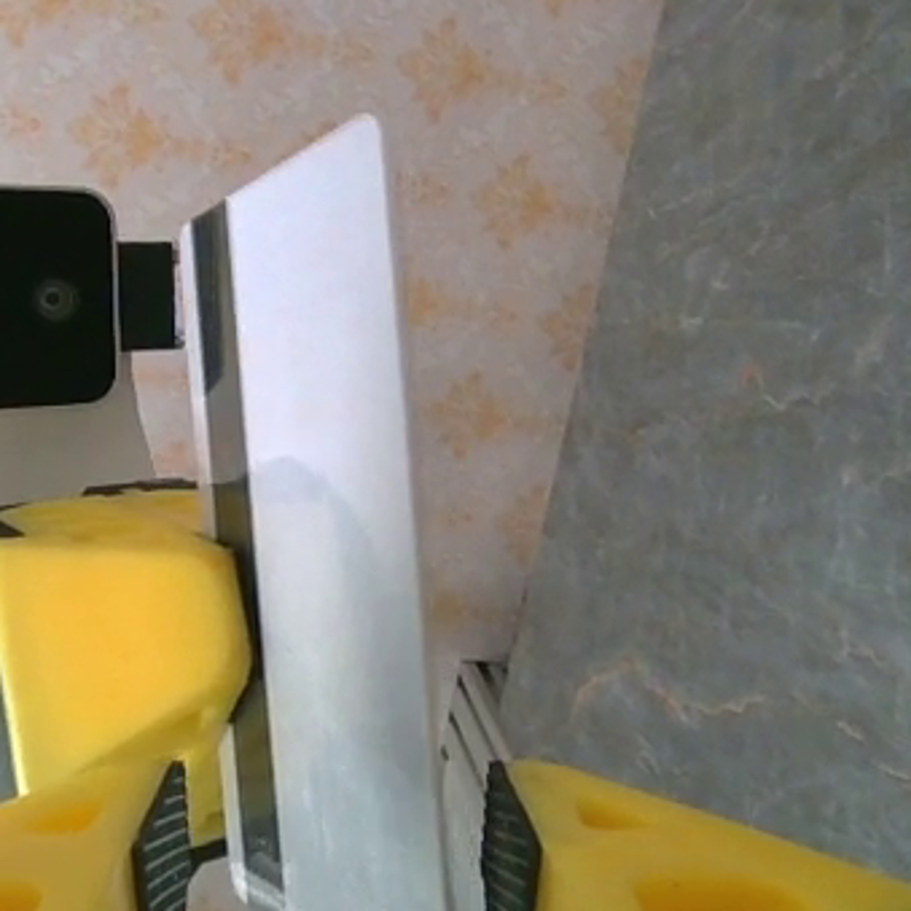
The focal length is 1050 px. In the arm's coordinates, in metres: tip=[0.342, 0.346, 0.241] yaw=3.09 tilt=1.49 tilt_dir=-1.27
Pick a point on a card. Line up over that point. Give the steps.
Card: at (318, 557)
Where the gripper would land: (427, 816)
Offset right in the image ~ 0.004 m
Offset up in the image ~ 0.024 m
Image right, in the arm's axes = (cos(yaw), sin(yaw)) = (cos(3.09), sin(3.09)) = (-0.999, 0.052)
Image up, in the arm's axes = (-sin(yaw), cos(yaw)) = (-0.052, -0.999)
Move = offset right * image right + offset up * image up = 0.004 * (-0.999, 0.052) + 0.024 * (-0.052, -0.999) = (-0.005, -0.024) m
Target = tip + move = (0.342, 0.346) + (-0.005, -0.024) = (0.337, 0.322) m
Length of the move = sqrt((-0.005)**2 + (-0.024)**2) = 0.025 m
Lined up before moving (within 0.02 m)? 0.025 >= 0.02, so no
